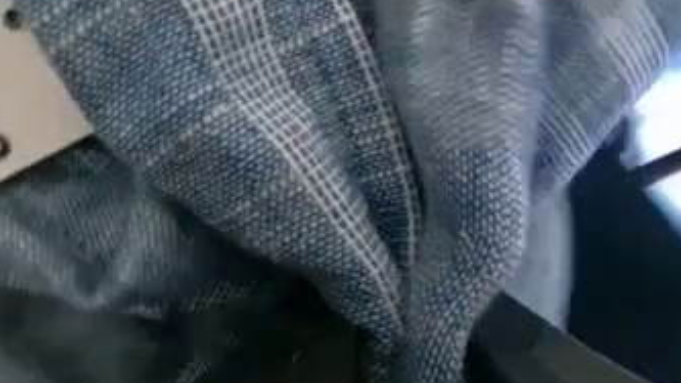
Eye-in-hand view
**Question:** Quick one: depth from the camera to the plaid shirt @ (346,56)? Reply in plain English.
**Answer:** Estimated at 3.1 inches.

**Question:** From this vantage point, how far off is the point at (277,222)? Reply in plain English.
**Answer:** Roughly 3.0 inches from the viewpoint.

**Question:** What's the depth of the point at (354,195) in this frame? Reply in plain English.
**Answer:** I'd estimate 3.1 inches.

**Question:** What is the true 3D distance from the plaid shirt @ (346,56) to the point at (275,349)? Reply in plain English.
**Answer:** It's about 1.4 inches.

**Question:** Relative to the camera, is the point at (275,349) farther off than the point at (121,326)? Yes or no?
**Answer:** No

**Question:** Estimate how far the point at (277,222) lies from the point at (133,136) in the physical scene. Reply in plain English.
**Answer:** Estimated: 0.8 inches.

